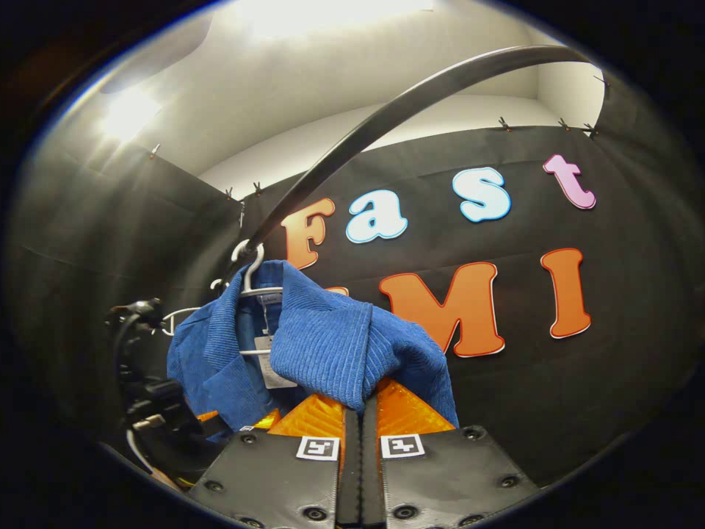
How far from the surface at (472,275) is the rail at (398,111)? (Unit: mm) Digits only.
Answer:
614
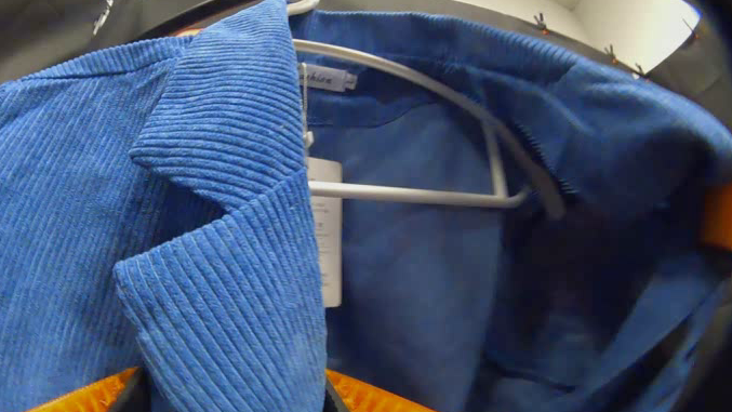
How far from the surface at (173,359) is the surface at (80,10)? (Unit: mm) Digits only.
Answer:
1239
